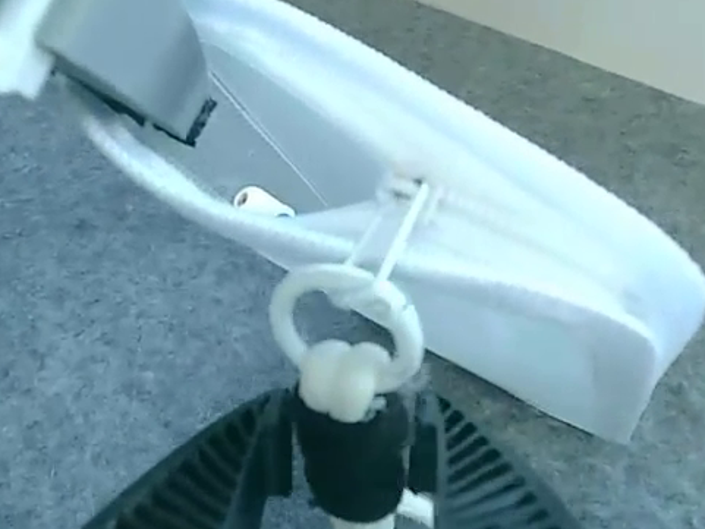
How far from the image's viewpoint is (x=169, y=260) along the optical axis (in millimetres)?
351

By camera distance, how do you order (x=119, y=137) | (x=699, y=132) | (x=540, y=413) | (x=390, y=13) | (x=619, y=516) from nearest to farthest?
(x=119, y=137)
(x=619, y=516)
(x=540, y=413)
(x=699, y=132)
(x=390, y=13)

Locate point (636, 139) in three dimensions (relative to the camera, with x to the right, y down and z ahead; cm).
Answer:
(17.7, -7.8, 41.9)

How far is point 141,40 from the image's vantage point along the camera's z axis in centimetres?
11.5

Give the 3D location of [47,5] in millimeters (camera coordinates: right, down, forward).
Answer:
(-44, -37, 96)

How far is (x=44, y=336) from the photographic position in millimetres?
316

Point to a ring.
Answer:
[345, 314]

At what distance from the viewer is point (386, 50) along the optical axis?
51.6 centimetres

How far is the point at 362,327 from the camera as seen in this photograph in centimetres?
31.3

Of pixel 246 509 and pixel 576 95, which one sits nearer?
pixel 246 509

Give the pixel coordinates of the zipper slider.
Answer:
[403, 194]

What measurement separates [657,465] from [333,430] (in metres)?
0.20

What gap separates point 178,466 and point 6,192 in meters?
0.36

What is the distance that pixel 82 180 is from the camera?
40.6 centimetres

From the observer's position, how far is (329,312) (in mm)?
321

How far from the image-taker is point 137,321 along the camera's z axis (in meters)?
0.32

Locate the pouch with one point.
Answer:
(547, 298)

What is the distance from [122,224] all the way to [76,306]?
0.06 metres
